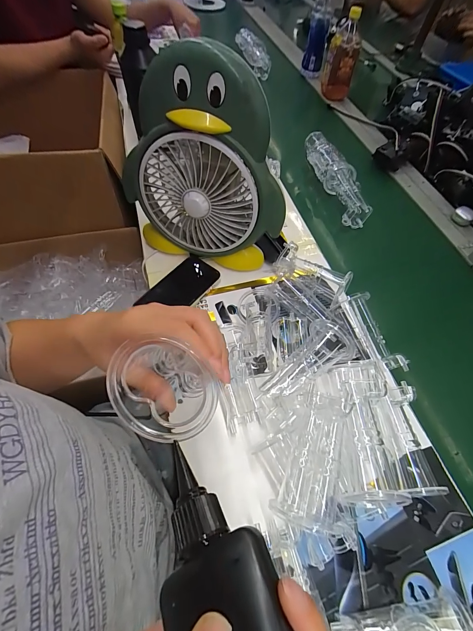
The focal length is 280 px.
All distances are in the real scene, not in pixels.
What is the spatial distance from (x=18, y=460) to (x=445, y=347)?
1579 mm

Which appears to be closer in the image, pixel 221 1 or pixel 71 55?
pixel 71 55

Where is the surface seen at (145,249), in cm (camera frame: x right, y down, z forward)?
(-17.1, -12.5, 54.4)

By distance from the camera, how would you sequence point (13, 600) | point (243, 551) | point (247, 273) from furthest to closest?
point (247, 273) → point (13, 600) → point (243, 551)

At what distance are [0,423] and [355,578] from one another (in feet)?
1.268

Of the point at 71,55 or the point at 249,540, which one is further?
the point at 71,55

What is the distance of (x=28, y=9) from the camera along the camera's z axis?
2.648ft

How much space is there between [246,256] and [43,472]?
1.362 ft

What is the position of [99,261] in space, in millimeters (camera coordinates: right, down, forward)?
(-348, -138, 738)

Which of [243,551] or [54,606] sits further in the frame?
[54,606]

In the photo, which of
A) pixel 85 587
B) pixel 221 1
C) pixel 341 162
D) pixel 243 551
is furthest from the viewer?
pixel 221 1

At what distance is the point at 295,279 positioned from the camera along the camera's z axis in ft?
1.668

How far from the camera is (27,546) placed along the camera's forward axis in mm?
195

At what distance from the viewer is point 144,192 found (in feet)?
1.474

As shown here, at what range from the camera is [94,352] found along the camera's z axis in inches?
9.53

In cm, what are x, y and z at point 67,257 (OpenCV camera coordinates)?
(-44.3, -15.5, 76.5)

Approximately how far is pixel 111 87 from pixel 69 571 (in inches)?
42.56

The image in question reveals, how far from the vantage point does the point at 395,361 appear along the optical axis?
40.3cm

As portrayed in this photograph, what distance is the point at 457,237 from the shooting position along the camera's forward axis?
2.116 feet

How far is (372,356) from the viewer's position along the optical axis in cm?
41.6

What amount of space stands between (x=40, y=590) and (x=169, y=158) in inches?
17.95

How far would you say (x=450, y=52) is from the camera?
1081mm

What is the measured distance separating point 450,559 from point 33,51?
136.0 centimetres
